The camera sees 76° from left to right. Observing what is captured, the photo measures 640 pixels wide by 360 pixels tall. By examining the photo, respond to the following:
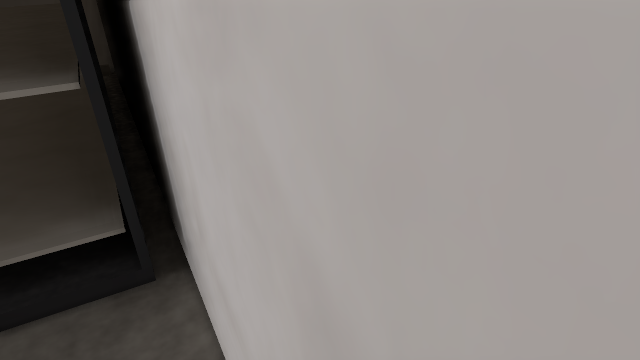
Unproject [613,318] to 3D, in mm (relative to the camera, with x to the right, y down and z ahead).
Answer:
(95, 45, 133)

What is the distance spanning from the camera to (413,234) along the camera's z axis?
221 mm

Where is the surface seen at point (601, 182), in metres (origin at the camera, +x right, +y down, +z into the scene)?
(0.086, 0.001, 0.125)

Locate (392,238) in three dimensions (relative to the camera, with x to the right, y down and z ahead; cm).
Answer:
(4.3, 3.4, 24.1)

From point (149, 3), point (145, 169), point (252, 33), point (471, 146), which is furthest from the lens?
point (145, 169)

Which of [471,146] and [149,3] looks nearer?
[471,146]

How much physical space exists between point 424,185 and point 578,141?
8.1 cm

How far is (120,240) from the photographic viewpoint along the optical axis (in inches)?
75.82

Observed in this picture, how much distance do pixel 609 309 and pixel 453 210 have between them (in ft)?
0.23

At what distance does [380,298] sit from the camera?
0.900 ft

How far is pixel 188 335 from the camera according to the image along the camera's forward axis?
5.011 feet

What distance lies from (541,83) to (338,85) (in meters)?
0.14

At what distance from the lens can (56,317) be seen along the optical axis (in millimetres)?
1624

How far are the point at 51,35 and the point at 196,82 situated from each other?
7.297 ft

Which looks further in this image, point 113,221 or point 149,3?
point 113,221

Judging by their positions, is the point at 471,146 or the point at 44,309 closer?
the point at 471,146

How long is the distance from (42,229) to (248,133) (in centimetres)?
164.0

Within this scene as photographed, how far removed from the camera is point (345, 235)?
0.30 metres

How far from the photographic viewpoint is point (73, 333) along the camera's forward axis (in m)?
1.55

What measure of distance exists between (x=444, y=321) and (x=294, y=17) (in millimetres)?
215

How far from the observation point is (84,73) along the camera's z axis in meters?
1.35

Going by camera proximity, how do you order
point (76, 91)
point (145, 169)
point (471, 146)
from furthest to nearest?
point (76, 91) → point (145, 169) → point (471, 146)

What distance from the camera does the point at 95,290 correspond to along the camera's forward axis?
5.516 ft
